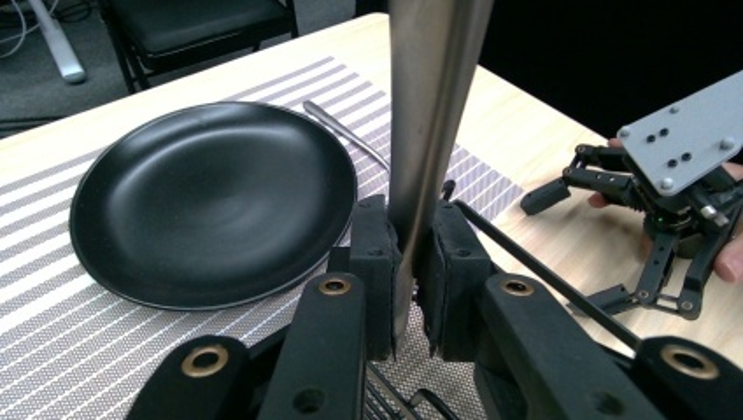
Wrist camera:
Question: Width of the plate please. Measure in millimeters. Tell me briefly.
Answer: 205 mm, roughly.

Question: i need the depth for the plate
Measure in millimeters. Tell me briefly.
Answer: Looks like 312 mm.

